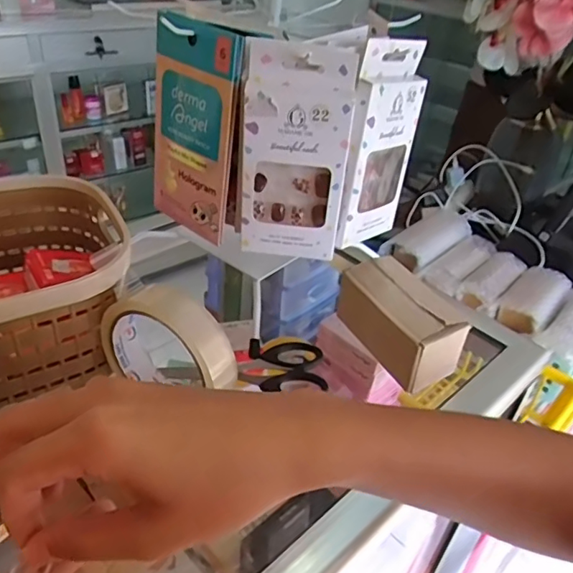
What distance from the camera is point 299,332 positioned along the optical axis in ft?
2.49

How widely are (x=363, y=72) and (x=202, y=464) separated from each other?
10.51 inches

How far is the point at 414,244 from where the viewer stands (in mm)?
806

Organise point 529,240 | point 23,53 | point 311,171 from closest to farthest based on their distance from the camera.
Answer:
point 311,171, point 529,240, point 23,53

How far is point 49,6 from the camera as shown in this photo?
163.5 cm

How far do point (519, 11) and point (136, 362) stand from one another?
37.18 inches

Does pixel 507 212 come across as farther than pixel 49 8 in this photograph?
No

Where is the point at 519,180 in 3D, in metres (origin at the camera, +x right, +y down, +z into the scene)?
(0.469, -0.213, 1.092)

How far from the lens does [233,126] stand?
0.36m

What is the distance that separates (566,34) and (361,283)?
2.476ft

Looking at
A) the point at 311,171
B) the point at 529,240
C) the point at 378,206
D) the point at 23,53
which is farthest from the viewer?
the point at 23,53

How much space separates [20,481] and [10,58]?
1.58m

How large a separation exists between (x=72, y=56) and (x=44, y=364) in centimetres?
148.2

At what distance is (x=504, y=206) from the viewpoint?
3.696 ft

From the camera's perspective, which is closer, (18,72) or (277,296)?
(277,296)

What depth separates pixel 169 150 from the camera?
39.9 centimetres

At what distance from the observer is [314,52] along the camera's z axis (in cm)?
35.0

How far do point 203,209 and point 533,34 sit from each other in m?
0.84

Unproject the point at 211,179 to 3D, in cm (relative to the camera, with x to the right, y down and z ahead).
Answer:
(-5.2, -7.5, 38.0)

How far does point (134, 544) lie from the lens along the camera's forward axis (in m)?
0.20

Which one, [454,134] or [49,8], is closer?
[49,8]

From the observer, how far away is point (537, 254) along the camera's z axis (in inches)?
39.17

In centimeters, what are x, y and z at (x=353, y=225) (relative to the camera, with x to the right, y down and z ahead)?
(4.9, -4.5, 39.8)
